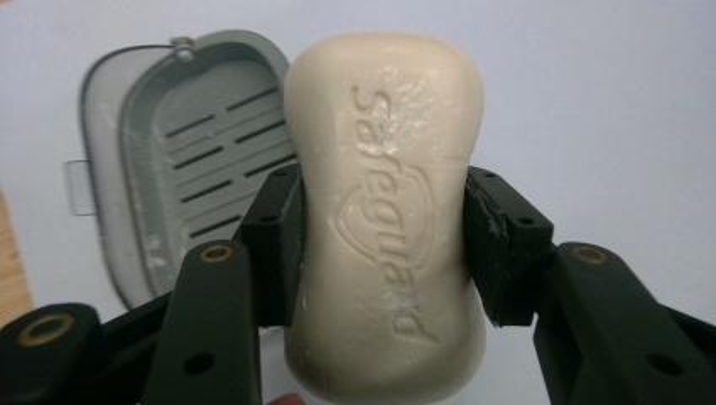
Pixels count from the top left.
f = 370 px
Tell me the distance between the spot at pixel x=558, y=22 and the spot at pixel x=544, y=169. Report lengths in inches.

3.9 inches.

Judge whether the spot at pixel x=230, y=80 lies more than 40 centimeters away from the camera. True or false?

False.

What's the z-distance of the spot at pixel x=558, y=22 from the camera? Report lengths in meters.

0.228 meters.

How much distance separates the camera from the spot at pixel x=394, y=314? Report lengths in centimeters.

7.6 centimeters.

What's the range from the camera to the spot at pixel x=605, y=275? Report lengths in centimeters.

6.1 centimeters.

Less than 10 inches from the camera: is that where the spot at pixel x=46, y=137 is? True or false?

True.

